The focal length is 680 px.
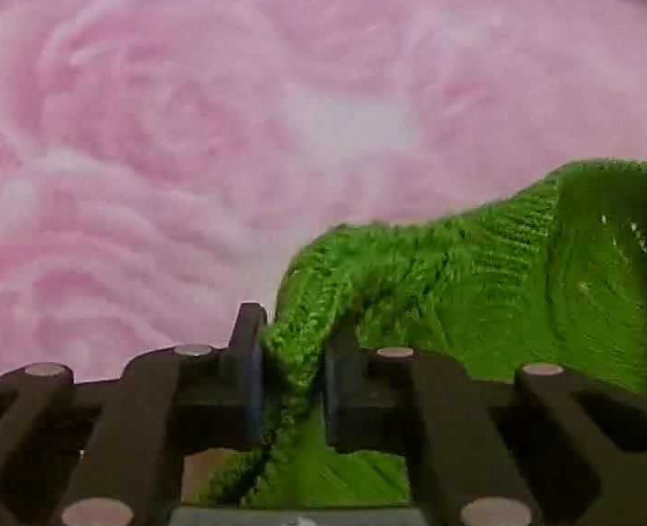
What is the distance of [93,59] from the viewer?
274 millimetres

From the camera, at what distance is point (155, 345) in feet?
0.707

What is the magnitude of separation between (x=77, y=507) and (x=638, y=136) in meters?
0.463

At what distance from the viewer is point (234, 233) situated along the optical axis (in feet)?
0.837

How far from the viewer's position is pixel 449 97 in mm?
369

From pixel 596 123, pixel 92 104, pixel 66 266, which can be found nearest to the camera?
pixel 66 266

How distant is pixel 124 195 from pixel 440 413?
185 millimetres

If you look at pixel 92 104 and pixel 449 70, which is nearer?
pixel 92 104

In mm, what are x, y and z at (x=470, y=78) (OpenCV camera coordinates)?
(89, -108, 391)

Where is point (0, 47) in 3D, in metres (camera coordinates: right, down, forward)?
(-0.137, -0.087, 0.255)

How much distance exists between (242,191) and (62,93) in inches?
3.33

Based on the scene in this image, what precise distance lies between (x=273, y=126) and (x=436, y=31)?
16.9 cm

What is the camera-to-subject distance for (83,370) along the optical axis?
200 millimetres

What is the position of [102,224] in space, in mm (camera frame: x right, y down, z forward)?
(-78, -12, 233)

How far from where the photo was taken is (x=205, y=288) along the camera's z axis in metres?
0.236

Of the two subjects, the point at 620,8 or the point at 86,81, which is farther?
the point at 620,8

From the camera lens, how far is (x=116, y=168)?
0.249m

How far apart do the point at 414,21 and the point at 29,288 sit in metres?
0.295

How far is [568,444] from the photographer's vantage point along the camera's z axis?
7.7 cm

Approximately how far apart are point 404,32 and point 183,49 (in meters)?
0.150

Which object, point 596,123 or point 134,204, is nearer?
point 134,204

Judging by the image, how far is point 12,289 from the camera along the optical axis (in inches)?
8.00

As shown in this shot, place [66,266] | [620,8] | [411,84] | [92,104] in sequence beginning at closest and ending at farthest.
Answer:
1. [66,266]
2. [92,104]
3. [411,84]
4. [620,8]
